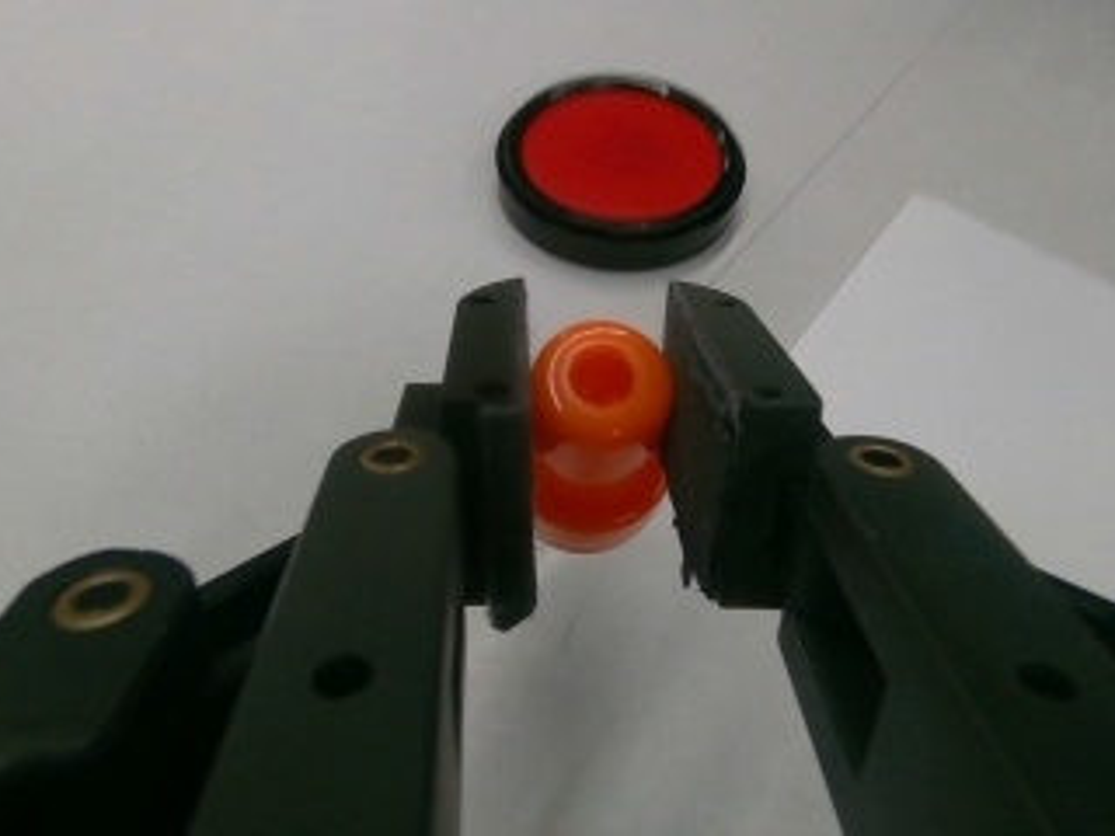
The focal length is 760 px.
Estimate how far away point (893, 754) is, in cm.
6.0
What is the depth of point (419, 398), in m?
0.093
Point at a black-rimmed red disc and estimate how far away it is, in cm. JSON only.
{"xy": [618, 151], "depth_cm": 20.8}
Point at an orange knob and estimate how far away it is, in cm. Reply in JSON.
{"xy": [601, 374], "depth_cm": 10.6}
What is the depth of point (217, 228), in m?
0.205
